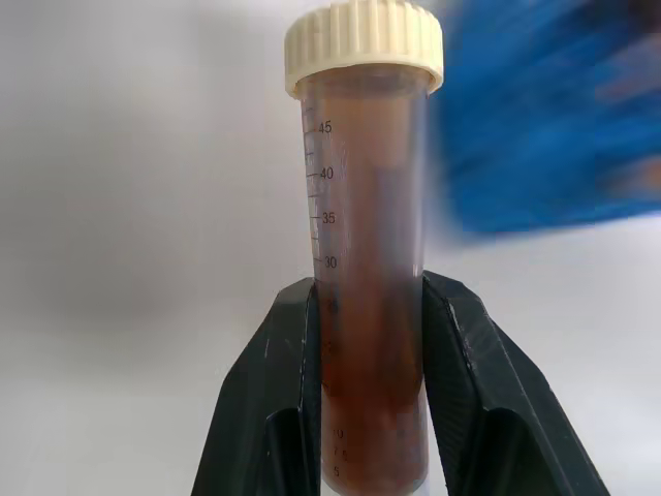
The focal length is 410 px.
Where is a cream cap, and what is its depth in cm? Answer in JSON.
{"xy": [364, 47], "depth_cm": 7.0}
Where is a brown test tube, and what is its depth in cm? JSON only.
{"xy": [368, 259], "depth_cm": 7.9}
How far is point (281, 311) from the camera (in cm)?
7.7
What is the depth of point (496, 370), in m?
0.06
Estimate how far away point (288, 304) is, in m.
0.08
